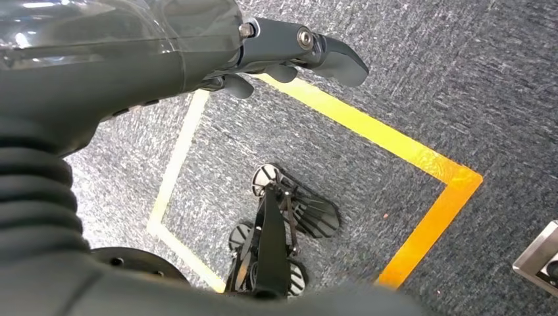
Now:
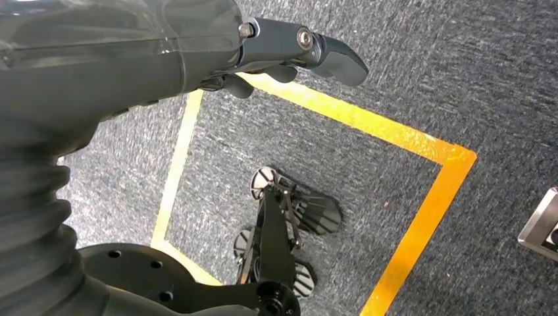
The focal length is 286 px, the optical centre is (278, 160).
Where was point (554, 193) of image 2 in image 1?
[556, 225]
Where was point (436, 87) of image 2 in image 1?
[451, 106]
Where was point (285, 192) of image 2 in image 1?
[286, 193]
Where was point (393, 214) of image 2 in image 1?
[392, 226]
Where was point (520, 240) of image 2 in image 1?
[514, 267]
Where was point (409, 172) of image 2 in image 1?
[413, 187]
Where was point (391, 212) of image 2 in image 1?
[390, 225]
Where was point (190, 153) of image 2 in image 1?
[194, 141]
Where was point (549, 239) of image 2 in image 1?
[544, 270]
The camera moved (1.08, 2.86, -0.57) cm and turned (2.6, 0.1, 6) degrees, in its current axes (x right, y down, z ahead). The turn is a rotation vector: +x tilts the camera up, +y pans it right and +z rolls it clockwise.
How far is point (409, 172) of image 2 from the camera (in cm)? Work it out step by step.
In image 1: (413, 187)
Lens distortion: small
Corrected for the turn = (413, 187) rotated by (-2.6, -0.1, -6) degrees = (416, 186)
Disparity in y = 186 - 172 = 14 px
Pixels from centre = 186 - 160 = 26 px
Depth = (focal length × move down - pixels from centre × move ahead) / disparity = (286 × 2.86 - 26 × (-0.57)) / 14 = (817.96 - (-14.82)) / 14 = 832.78 / 14 = 59.5 cm
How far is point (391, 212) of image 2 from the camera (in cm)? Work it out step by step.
In image 1: (390, 225)
Lens distortion: small
Corrected for the turn = (390, 225) rotated by (-2.6, -0.1, -6) degrees = (398, 226)
Disparity in y = 226 - 212 = 14 px
Pixels from centre = 226 - 160 = 66 px
Depth = (focal length × move down - pixels from centre × move ahead) / disparity = (286 × 2.86 - 66 × (-0.57)) / 14 = (817.96 - (-37.62)) / 14 = 855.58 / 14 = 61.1 cm
